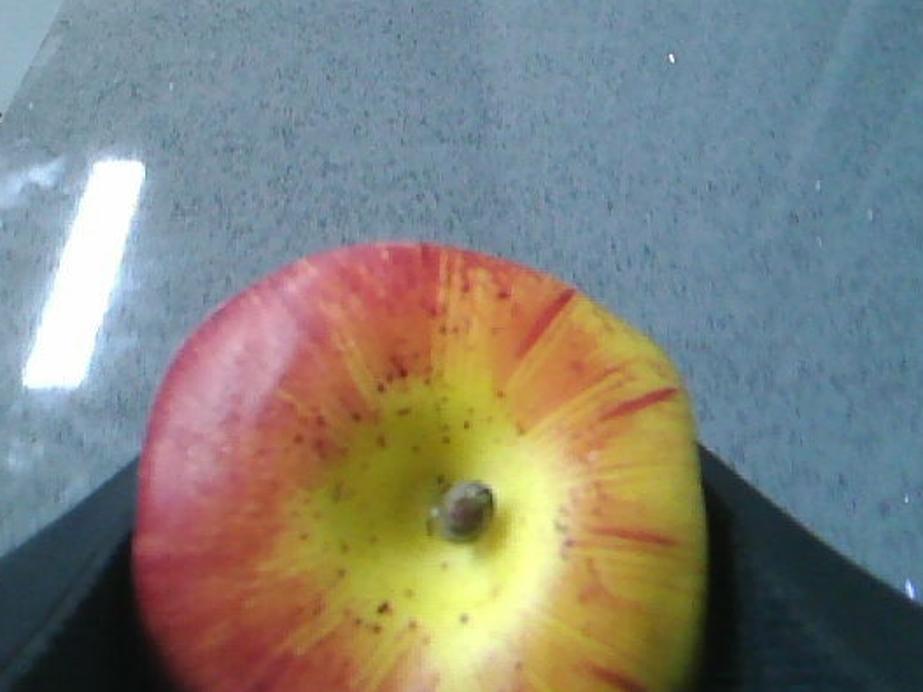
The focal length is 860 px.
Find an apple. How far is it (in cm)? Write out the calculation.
Location: (422, 508)
Endpoints: (140, 485), (699, 485)
Apparent size = 699 - 140 = 559 px
Physical size ~ 5.7 cm
Depth = focal length * physical size / apparent size = 860 * 5.7 / 559 = 8.8 cm
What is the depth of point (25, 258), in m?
0.443
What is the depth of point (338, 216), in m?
0.468
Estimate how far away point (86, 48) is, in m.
0.593
